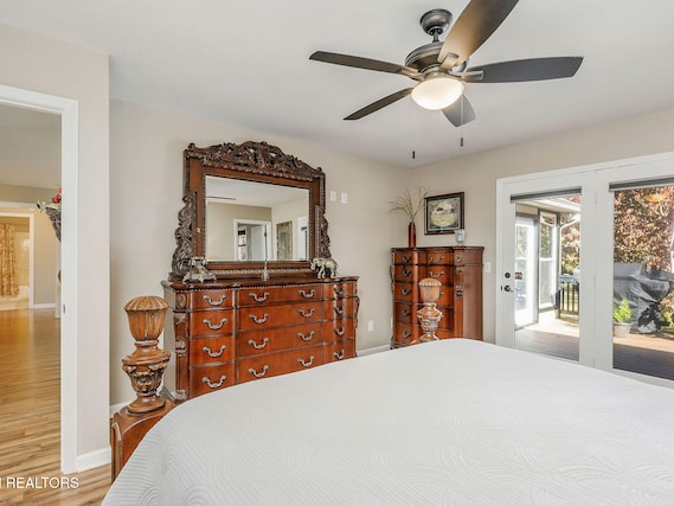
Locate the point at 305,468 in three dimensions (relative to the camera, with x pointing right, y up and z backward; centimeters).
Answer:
(-6, -44, -74)

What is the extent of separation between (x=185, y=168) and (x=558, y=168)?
3.46 m

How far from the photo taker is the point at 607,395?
3.71 ft

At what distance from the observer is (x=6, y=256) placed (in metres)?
9.33

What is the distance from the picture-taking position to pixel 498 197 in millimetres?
3891

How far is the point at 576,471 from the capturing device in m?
0.71

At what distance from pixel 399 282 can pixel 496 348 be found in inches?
104

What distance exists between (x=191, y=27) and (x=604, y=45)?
227cm

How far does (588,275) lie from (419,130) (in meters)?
2.08

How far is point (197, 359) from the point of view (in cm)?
263

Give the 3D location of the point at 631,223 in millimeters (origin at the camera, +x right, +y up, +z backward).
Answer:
(2578, 258, -3071)

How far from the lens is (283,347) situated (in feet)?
10.0

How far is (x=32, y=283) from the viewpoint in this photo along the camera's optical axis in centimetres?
811

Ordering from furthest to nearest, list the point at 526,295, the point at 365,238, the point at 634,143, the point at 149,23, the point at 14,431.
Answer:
the point at 365,238
the point at 526,295
the point at 634,143
the point at 14,431
the point at 149,23

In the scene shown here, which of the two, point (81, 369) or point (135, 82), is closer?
point (81, 369)

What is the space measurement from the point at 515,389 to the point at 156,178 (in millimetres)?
2971

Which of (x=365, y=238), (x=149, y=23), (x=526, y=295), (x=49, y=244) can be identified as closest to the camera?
(x=149, y=23)

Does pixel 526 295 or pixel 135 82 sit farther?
pixel 526 295

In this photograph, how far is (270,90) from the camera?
2.64m

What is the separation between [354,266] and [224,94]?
233 cm

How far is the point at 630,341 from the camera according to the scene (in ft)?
10.2

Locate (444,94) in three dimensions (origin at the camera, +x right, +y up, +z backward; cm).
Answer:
(52, 76, -173)

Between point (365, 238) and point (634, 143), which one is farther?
point (365, 238)
